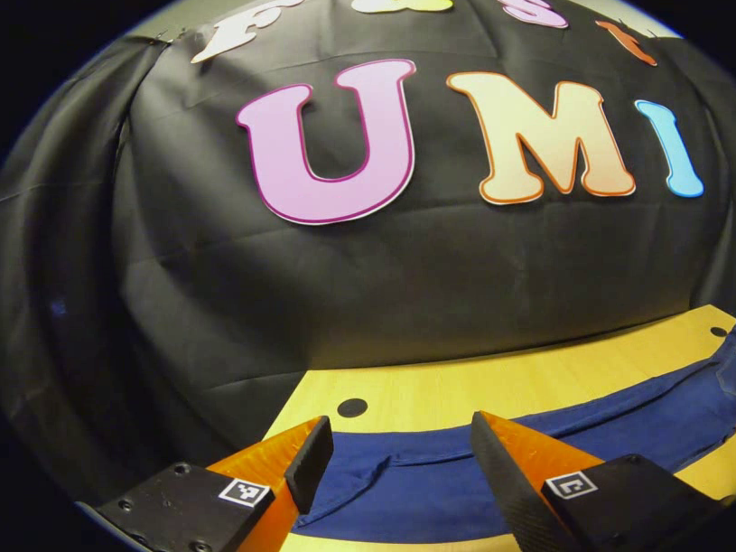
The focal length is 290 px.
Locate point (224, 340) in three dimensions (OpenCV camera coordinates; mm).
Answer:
(-327, 156, 581)

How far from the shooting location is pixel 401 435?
0.363 metres

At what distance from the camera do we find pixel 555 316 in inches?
18.21

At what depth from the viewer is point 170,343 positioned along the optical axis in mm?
575

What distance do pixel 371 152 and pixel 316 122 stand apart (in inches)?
4.51

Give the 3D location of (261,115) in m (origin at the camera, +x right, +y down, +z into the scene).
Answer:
(-0.195, -0.322, 0.412)

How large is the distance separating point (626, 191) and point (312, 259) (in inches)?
24.10

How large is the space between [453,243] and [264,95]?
0.455m

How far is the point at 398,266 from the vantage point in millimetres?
473

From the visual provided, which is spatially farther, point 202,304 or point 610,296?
point 202,304

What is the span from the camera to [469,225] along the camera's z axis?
430 millimetres

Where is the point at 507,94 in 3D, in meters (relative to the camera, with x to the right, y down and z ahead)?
(0.218, -0.355, 0.353)

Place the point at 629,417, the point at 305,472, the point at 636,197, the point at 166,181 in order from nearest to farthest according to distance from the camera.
the point at 305,472 < the point at 629,417 < the point at 636,197 < the point at 166,181

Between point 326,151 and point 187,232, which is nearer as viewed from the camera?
point 326,151

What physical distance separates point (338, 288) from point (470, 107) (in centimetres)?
41.8

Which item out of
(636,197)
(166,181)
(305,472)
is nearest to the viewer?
(305,472)

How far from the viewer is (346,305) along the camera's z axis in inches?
20.26

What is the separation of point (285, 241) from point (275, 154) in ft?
0.568

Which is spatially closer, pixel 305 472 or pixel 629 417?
pixel 305 472

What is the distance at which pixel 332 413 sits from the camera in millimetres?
456

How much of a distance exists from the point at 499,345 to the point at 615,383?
0.246 meters

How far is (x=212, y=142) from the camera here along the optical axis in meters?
0.436

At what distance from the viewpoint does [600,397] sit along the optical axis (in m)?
0.299
